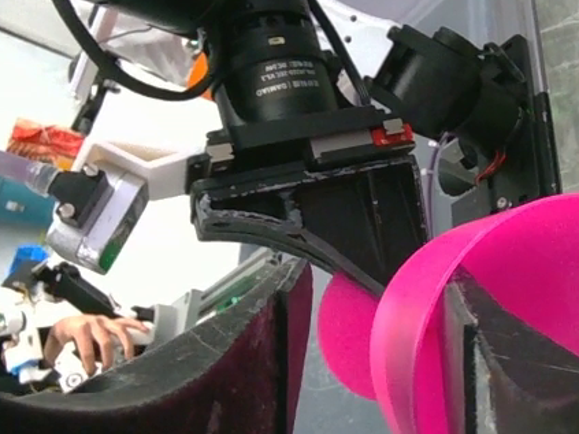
The camera depth at the spot at (47,60) is 3268 millimetres.
Along the camera's viewing axis, the spot at (22,355) is 981 millimetres out.
The distance between the lens and the spot at (25,371) is 970 millimetres.
The camera sees the spot at (472,353) at a depth of 81 millimetres.
